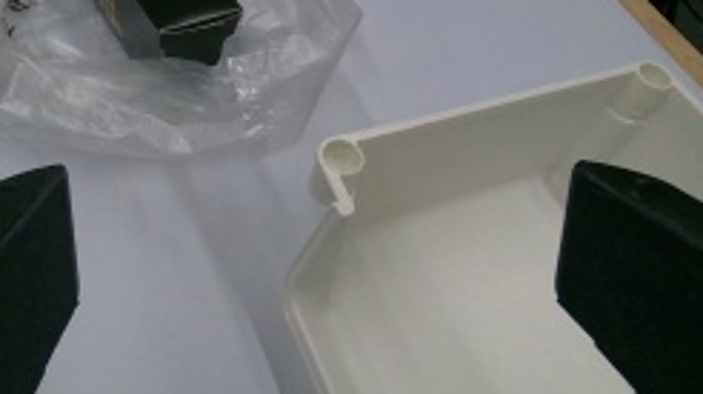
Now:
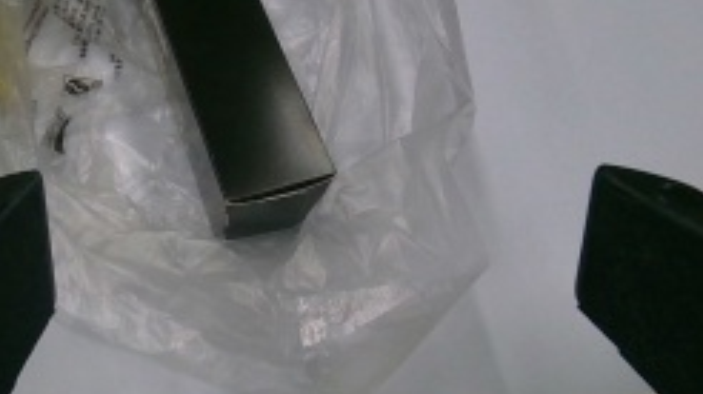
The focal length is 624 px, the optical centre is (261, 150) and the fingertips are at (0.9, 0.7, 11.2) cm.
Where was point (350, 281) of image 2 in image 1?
[268, 58]
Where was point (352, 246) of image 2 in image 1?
[265, 45]
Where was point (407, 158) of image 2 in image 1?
out of view
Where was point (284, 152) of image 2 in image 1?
out of view
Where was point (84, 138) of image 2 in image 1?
[30, 40]
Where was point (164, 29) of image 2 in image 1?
out of view
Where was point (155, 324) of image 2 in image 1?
[115, 114]
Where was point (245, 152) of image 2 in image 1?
[170, 0]
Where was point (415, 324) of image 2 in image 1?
[321, 72]
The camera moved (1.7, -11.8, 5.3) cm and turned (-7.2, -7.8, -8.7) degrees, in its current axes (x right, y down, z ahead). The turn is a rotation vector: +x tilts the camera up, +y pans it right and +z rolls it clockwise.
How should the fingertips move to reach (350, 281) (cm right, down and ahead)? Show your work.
In image 1: (268, 58)
Lens distortion: small
With the camera's turn undone = (268, 58) rotated by (7.2, 7.8, 8.7) degrees = (375, -17)
Parallax in y = -17 − 281 = -298 px
Pixels from centre = -17 − 150 = -167 px
Depth = (focal length × move down − pixels from centre × move ahead) ÷ parallax = (624 × (-11.8) − (-167) × 5.3) ÷ (-298) = (-7363.2 − (-885.1)) ÷ (-298) = -6478.1 ÷ (-298) = 21.7 cm
Right of the camera = (x − centre x) × depth ÷ focal length = (350 − 261) × 21.7 ÷ 624 = 3.1 cm
Down from the camera = (y − centre y) × depth ÷ focal length = (281 − 150) × 21.7 ÷ 624 = 4.6 cm
From the fingertips = (right, down, depth) − fingertips = (3.1, 4.6, 21.7) − (0.9, 0.7, 11.2) = (2.2, 3.9, 10.5) cm
Between the fingers? no
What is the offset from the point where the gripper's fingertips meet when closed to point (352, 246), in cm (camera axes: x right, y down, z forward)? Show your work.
In image 1: (265, 45)
Lens distortion: small
With the camera's turn undone = (265, 45) rotated by (7.2, 7.8, 8.7) degrees = (374, -31)
Parallax in y = -31 − 246 = -277 px
Pixels from centre = -31 − 150 = -181 px
Depth = (focal length × move down − pixels from centre × move ahead) ÷ parallax = (624 × (-11.8) − (-181) × 5.3) ÷ (-277) = (-7363.2 − (-959.3)) ÷ (-277) = -6403.9 ÷ (-277) = 23.1 cm
Right of the camera = (x − centre x) × depth ÷ focal length = (352 − 261) × 23.1 ÷ 624 = 3.4 cm
Down from the camera = (y − centre y) × depth ÷ focal length = (246 − 150) × 23.1 ÷ 624 = 3.6 cm
From the fingertips = (right, down, depth) − fingertips = (3.4, 3.6, 23.1) − (0.9, 0.7, 11.2) = (2.5, 2.9, 11.9) cm
Between the fingers? no
